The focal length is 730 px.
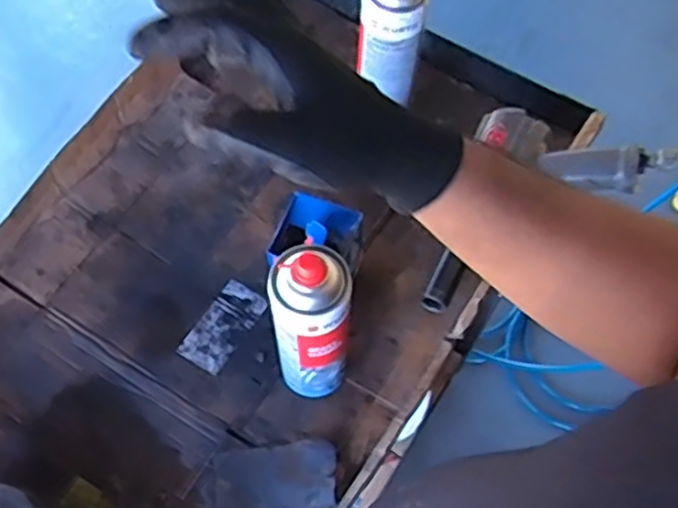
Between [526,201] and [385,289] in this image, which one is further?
[385,289]

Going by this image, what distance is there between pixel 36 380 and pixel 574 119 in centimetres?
68.2

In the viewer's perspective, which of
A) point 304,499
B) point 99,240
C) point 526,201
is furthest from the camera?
point 99,240

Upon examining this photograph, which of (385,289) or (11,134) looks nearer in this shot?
(385,289)

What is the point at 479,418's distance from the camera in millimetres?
1540

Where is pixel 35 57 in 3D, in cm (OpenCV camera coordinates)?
(-83.4, -53.7, 201.9)

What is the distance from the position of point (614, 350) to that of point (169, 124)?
597 millimetres

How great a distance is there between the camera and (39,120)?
1.856 metres

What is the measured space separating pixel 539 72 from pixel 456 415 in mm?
1344

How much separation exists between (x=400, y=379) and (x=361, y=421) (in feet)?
0.199

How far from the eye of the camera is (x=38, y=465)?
2.241 ft

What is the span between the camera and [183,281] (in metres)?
0.780

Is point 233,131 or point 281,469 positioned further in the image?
point 281,469

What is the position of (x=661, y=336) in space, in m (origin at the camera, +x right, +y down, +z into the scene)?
(0.191, 0.049, 0.435)

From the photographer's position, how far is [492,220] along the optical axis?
0.423 meters

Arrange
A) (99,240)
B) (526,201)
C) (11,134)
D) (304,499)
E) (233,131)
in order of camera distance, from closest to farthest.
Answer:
(233,131)
(526,201)
(304,499)
(99,240)
(11,134)

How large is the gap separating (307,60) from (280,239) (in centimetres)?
37.7

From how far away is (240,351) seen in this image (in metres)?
0.742

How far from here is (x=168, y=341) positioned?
0.746 meters

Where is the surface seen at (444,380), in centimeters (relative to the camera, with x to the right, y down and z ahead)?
(22.7, 27.3, 156.2)

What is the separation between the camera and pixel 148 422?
0.701 metres

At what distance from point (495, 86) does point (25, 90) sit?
148.2cm

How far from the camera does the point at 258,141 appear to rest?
38.2 cm
